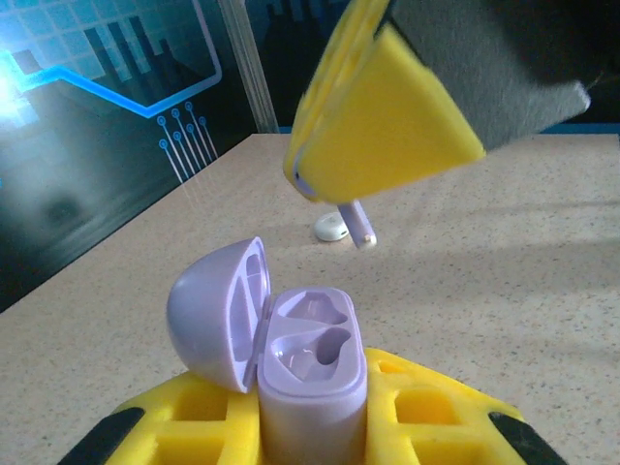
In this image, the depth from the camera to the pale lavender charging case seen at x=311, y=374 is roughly 6.9 centimeters.
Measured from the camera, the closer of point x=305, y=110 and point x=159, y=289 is point x=305, y=110.
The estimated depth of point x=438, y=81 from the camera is 7.7 centimeters.
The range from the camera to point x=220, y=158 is 82.8 centimeters.
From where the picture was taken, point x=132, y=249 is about 59.3 centimeters away.
